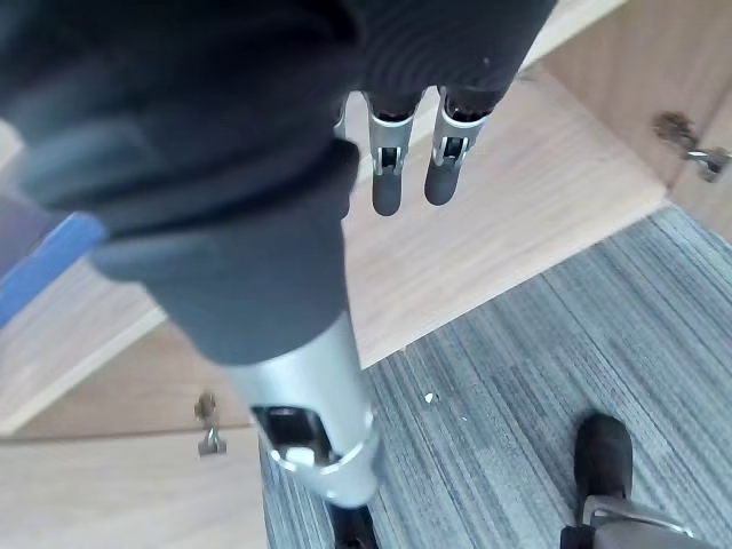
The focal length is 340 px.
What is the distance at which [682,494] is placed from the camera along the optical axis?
0.450 m

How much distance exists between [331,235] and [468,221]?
0.600 m

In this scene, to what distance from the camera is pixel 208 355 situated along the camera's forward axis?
71 millimetres

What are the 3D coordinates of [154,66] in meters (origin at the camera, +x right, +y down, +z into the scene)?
(-0.024, -0.026, 0.041)

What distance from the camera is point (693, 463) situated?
45.2 centimetres

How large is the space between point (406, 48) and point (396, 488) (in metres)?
0.700

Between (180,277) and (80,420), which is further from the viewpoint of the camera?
(80,420)

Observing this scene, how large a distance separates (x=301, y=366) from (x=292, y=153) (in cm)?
4.9

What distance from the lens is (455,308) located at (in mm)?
610

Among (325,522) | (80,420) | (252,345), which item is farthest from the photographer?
(325,522)

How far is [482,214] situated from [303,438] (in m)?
0.582

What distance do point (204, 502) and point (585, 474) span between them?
0.579 metres

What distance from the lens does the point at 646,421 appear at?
1.599 feet

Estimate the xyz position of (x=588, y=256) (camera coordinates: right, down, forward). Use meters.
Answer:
(0.385, -0.051, 0.573)

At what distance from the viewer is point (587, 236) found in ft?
1.793

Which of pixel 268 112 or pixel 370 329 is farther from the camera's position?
pixel 370 329

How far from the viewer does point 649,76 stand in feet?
1.332

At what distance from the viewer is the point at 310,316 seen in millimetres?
69

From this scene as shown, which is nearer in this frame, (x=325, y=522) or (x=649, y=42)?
(x=649, y=42)

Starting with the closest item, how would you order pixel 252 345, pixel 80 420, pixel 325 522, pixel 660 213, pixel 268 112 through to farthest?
1. pixel 268 112
2. pixel 252 345
3. pixel 80 420
4. pixel 660 213
5. pixel 325 522

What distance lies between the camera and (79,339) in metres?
0.347

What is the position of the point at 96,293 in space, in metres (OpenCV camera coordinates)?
(-0.266, 0.006, 0.355)

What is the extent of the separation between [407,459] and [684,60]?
66.1 cm
